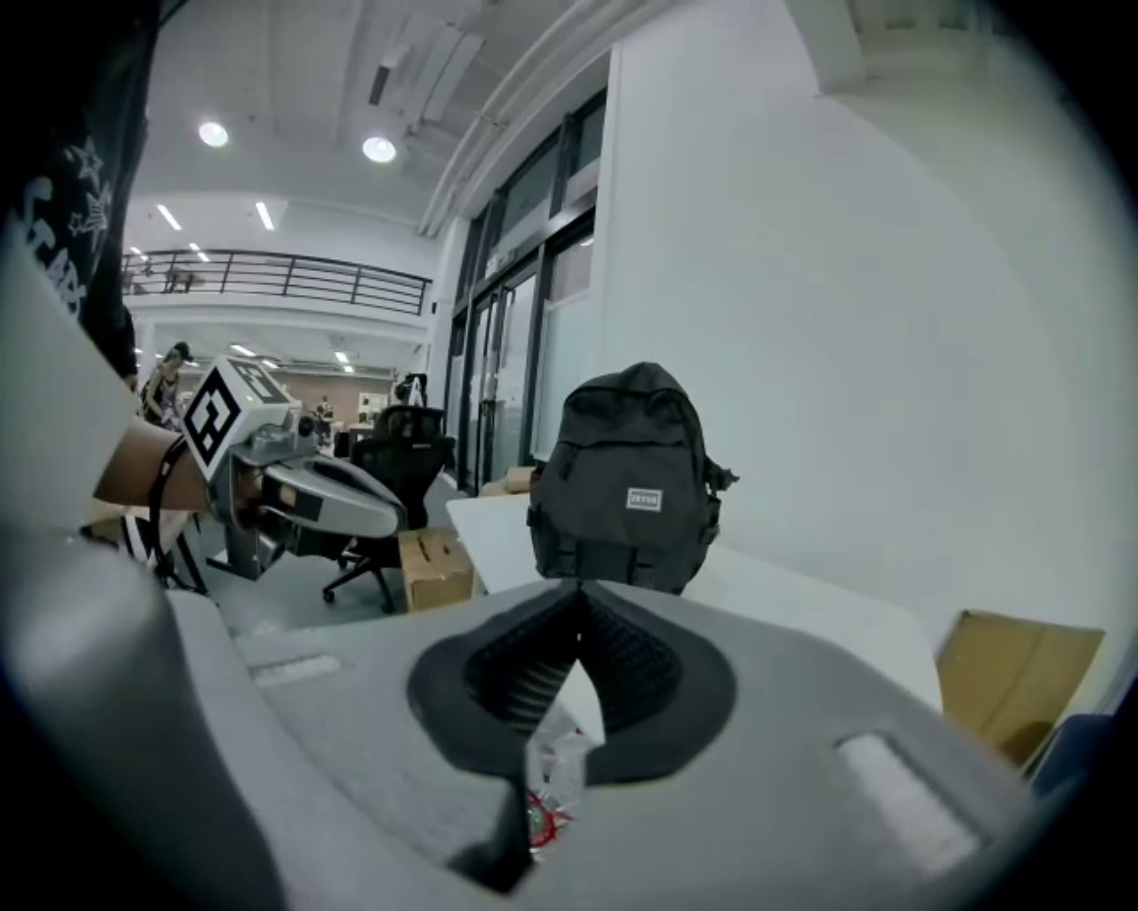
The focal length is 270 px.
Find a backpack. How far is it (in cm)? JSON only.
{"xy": [623, 500], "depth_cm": 39.2}
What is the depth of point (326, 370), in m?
4.43
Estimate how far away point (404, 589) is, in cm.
131.6
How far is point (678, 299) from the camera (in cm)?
89.0
